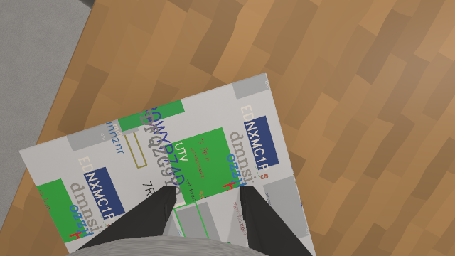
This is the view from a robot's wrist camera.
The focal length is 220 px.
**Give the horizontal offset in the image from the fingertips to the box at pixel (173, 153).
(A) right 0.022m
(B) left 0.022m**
(B)

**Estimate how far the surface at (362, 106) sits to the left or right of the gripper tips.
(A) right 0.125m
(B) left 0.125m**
(A)

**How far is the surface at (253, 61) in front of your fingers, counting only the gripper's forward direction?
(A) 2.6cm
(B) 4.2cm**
(B)

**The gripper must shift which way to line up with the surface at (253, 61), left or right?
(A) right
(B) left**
(A)

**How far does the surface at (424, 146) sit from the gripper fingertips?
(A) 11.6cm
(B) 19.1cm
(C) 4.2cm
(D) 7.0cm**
(B)

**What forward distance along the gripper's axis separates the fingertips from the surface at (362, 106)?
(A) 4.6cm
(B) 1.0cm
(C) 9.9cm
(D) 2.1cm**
(A)

